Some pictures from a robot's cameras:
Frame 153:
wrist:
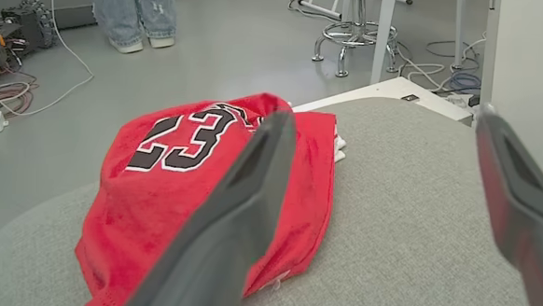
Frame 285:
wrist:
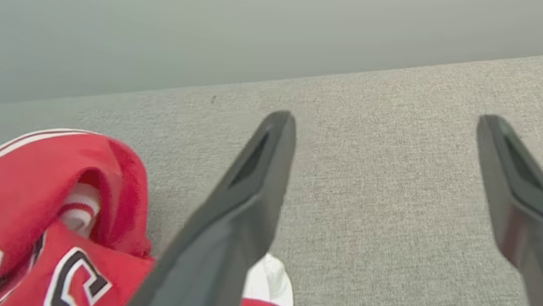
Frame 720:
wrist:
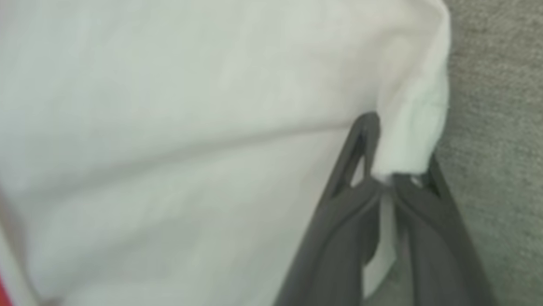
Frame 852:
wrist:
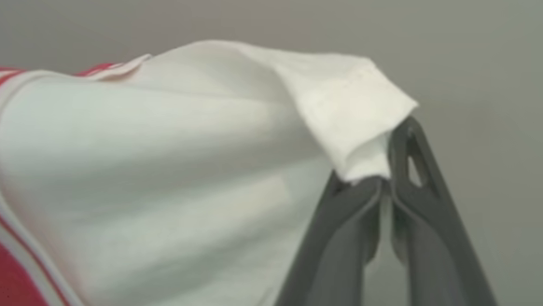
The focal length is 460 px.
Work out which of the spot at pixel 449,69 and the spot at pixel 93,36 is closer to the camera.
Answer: spot at pixel 449,69
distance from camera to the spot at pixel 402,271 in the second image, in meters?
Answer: 0.243
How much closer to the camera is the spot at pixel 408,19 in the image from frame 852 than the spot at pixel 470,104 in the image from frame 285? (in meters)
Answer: 0.092
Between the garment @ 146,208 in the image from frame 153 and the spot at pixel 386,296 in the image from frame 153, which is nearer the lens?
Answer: spot at pixel 386,296 in the image from frame 153
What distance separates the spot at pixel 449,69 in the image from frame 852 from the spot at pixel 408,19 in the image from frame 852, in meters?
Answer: 0.043
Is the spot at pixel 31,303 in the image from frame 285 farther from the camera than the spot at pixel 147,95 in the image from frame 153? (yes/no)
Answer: no
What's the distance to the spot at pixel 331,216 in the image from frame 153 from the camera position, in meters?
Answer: 0.411
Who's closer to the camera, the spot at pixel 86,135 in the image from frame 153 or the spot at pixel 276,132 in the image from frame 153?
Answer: spot at pixel 276,132 in the image from frame 153
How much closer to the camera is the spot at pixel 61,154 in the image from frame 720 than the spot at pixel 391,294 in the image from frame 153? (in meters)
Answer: 0.206
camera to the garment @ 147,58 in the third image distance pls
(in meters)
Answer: 0.113
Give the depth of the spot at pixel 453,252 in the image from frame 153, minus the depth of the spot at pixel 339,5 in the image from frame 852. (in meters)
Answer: 0.092
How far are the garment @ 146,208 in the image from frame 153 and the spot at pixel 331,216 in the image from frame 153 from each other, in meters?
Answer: 0.151
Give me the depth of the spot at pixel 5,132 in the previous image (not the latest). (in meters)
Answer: 0.128
